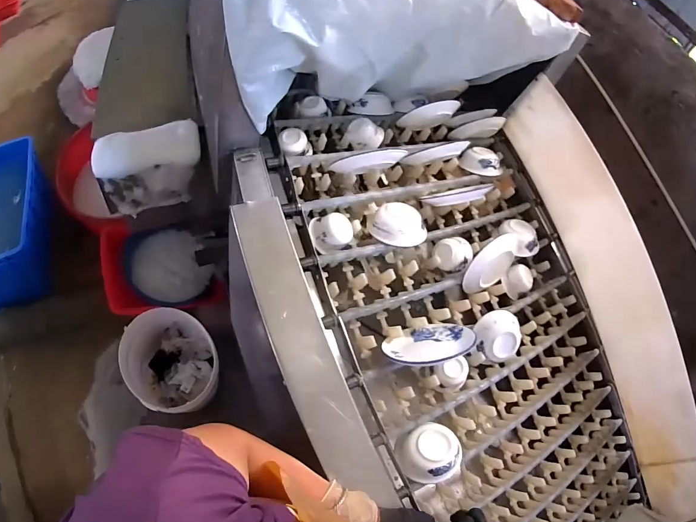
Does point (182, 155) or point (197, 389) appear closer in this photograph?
point (182, 155)

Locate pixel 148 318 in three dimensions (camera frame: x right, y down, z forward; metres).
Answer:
(-0.597, 0.180, 0.981)

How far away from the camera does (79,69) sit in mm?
1441

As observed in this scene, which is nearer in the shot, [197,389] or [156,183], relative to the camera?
[156,183]

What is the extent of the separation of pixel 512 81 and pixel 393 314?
0.637 meters

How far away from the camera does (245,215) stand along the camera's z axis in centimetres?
56.5

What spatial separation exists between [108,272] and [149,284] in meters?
0.160

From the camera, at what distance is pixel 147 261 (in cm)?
119.8

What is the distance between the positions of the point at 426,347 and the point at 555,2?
75.5 centimetres

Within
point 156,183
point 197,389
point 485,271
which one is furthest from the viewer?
point 197,389

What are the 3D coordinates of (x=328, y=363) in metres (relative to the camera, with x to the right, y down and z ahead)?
(-0.029, 0.147, 0.516)

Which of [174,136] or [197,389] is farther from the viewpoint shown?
[197,389]

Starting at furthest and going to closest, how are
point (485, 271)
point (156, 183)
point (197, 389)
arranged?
1. point (197, 389)
2. point (156, 183)
3. point (485, 271)

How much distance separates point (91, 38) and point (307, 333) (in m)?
2.037

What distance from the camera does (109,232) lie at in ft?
3.770

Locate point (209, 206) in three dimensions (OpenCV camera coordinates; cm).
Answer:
(-46.1, -17.2, 116.0)

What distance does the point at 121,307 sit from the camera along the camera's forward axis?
3.488 feet

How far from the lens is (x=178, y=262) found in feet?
4.150

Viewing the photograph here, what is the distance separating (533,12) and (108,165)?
3.091 feet

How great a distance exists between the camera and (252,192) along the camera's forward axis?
0.588m

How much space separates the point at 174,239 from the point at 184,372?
497 millimetres

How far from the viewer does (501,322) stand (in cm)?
63.1

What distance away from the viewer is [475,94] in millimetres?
875
